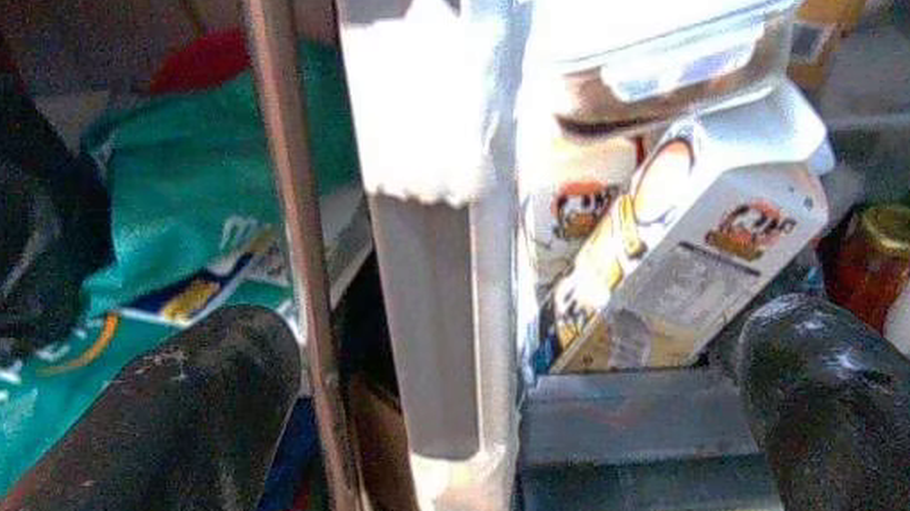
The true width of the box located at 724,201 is 86 millimeters.
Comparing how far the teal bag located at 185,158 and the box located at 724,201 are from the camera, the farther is the teal bag.
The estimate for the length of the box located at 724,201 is 192 millimeters.
